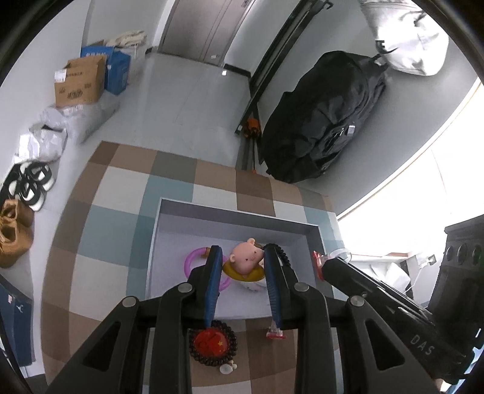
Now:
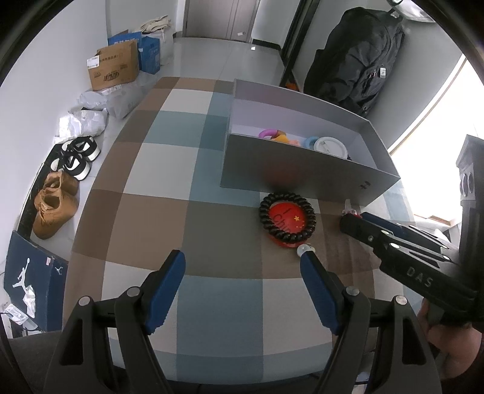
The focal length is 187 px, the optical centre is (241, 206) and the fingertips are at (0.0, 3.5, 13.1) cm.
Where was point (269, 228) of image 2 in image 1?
[194, 356]
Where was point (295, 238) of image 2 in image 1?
[216, 363]
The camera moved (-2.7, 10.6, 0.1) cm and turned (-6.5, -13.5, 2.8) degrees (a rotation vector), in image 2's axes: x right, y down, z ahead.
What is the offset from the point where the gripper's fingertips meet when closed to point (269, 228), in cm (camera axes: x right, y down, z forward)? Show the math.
Same point in image 1: (194, 356)
Lens distortion: too large to triangulate
Estimated depth ≈ 14.8 cm
Right of the camera = (x - centre x) * depth / focal length = (269 - 241) * 14.8 / 187 = 2.2 cm
Down from the camera = (y - centre y) * depth / focal length = (228 - 206) * 14.8 / 187 = 1.7 cm
Offset = (right, down, depth) - fingertips = (2.2, 1.7, 14.8) - (0.0, 3.5, 13.1) = (2.2, -1.8, 1.7) cm
Would closing now pinch that exact spot? no
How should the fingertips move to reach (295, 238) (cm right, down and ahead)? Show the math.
Same point in image 1: (216, 363)
Lens distortion: too large to triangulate
Estimated depth ≈ 14.3 cm
Right of the camera ≈ 4.3 cm
Down from the camera ≈ 2.5 cm
Offset = (right, down, depth) - fingertips = (4.3, 2.5, 14.3) - (0.0, 3.5, 13.1) = (4.3, -1.0, 1.2) cm
Would closing now pinch that exact spot? maybe
